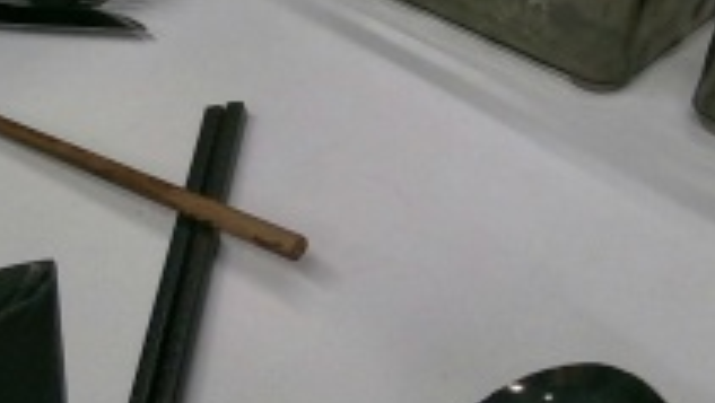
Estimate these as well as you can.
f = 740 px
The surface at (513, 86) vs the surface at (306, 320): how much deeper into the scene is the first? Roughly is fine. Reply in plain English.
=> It's 61 millimetres farther away.
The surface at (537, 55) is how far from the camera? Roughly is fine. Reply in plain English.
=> Depth: 246 millimetres.
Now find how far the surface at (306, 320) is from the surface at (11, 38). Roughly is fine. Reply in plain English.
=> My estimate is 198 millimetres.
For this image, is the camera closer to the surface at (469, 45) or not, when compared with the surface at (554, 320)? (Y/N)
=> N
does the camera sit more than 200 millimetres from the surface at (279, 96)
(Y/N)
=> Y
